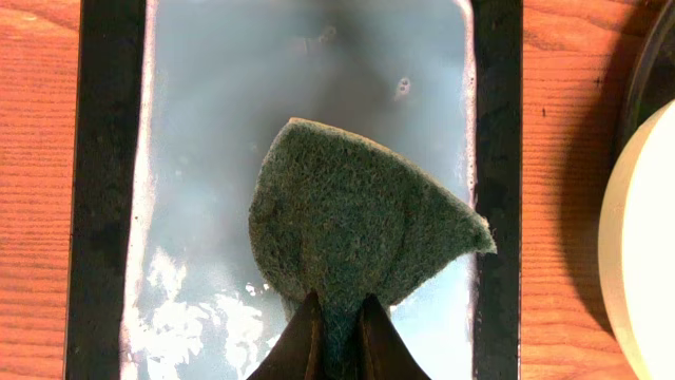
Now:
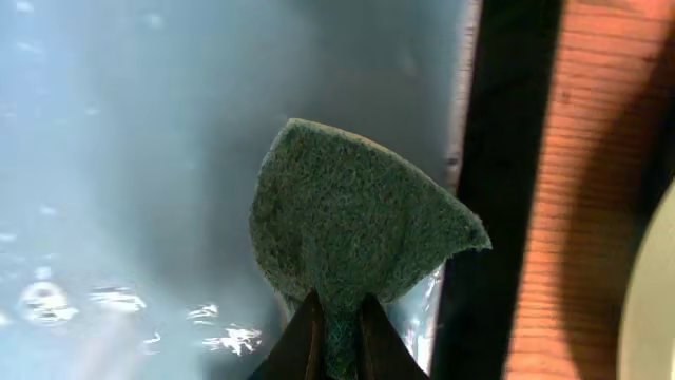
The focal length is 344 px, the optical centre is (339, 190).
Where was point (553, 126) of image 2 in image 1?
[537, 131]
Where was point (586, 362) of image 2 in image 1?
[588, 298]
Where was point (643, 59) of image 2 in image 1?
[594, 81]
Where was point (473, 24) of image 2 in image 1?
[473, 73]
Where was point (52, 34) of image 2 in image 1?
[222, 107]
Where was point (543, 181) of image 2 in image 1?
[536, 169]
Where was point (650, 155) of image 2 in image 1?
[610, 145]
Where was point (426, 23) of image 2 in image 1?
[443, 76]
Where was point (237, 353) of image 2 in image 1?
hidden
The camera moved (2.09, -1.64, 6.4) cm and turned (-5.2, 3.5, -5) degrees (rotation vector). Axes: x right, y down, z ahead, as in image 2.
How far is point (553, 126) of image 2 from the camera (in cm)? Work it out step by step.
Same point in image 1: (537, 131)
Lens distortion: small
With the camera's turn undone = (537, 131) rotated by (5.2, -3.5, 5) degrees = (519, 117)
Parallax in x = 519 - 553 = -34 px
Pixels from centre = 519 - 339 = 180 px
Depth = (focal length · move right - pixels from centre · move ahead) / parallax = (344 · 2.09 - 180 · 6.4) / (-34) = (718.96 - 1152) / (-34) = -433.04 / (-34) = 12.7 cm
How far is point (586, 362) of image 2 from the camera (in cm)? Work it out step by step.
Same point in image 1: (588, 298)
Lens distortion: small
With the camera's turn undone = (588, 298) rotated by (5.2, -3.5, 5) degrees = (543, 280)
Parallax in y = 280 - 362 = -82 px
Pixels from centre = 280 - 190 = 90 px
Depth = (focal length · move down - pixels from centre · move ahead) / parallax = (344 · (-1.64) - 90 · 6.4) / (-82) = (-564.16 - 576) / (-82) = -1140.16 / (-82) = 13.9 cm
